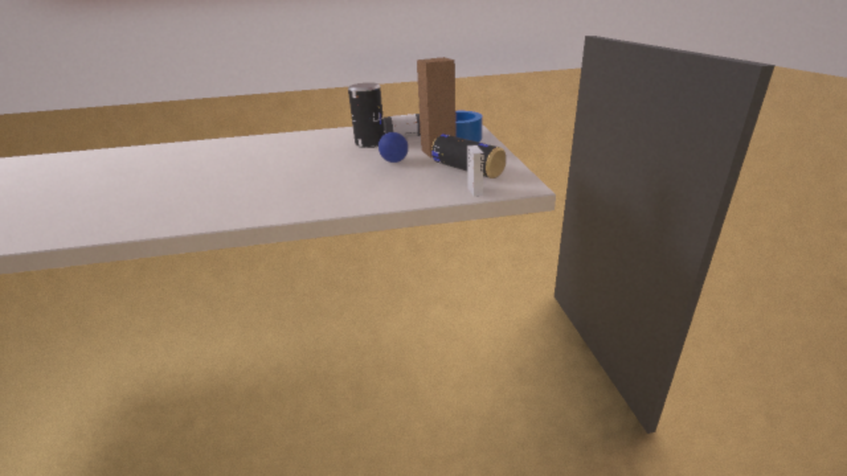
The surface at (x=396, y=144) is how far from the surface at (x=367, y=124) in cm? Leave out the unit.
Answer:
13.1
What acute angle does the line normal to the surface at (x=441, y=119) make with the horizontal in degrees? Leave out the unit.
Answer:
0
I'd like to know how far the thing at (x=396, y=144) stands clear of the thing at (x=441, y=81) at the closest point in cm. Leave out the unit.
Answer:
4.0
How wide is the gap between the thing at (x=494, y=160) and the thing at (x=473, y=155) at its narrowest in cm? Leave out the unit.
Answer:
2.2
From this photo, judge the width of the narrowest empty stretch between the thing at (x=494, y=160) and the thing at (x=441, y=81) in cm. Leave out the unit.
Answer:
2.1
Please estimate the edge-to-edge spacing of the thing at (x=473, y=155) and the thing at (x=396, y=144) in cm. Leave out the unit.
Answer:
16.1
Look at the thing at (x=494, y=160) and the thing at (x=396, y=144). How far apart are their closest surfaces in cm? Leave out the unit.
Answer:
4.8
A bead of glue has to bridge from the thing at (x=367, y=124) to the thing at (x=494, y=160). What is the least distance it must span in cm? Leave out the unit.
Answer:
16.5
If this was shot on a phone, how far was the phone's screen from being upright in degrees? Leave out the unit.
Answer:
29
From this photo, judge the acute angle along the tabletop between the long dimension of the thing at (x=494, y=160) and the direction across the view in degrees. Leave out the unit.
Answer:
46
